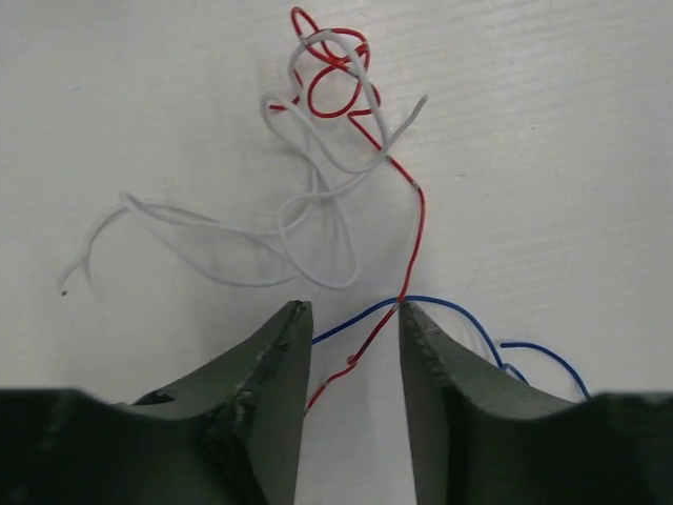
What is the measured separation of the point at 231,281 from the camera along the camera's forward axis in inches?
6.32

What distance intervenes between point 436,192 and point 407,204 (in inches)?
0.42

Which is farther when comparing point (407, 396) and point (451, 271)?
point (451, 271)

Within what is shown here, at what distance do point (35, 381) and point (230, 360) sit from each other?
0.389ft

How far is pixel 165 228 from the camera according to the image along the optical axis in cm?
15.7

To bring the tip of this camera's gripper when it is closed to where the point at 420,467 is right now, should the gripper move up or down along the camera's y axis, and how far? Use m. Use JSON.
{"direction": "down", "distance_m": 0.031}

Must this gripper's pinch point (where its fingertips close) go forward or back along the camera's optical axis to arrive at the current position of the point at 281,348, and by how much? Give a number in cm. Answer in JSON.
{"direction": "back", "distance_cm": 4.8}

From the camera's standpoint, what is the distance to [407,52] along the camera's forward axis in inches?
5.65

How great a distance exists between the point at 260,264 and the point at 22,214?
0.265 ft

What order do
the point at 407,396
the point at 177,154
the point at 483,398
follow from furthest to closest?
the point at 177,154 → the point at 407,396 → the point at 483,398

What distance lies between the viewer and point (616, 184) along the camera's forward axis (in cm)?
15.0

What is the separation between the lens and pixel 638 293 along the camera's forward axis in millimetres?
158

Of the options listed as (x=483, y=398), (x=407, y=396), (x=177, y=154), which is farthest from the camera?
(x=177, y=154)

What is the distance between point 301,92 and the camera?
14.7cm

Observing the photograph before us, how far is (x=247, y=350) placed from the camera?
100 millimetres

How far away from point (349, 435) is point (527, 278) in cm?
8.8

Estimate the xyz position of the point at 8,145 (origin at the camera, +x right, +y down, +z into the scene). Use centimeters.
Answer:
(-10.6, -3.5, 15.3)

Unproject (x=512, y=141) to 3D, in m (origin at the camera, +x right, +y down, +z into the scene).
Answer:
(0.058, -0.037, 0.148)

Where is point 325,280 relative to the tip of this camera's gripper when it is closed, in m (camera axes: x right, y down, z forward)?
(-0.010, -0.010, 0.011)

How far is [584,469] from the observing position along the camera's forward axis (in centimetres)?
3.5

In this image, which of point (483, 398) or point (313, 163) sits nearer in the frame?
point (483, 398)

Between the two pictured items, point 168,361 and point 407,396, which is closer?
point 407,396

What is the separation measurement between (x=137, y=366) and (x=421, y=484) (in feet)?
0.370

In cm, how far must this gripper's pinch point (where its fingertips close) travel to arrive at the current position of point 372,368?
2.9

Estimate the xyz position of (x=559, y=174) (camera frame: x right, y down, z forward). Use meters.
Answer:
(0.075, -0.026, 0.150)

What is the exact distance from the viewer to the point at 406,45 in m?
0.143

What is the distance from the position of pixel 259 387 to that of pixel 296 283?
0.082m
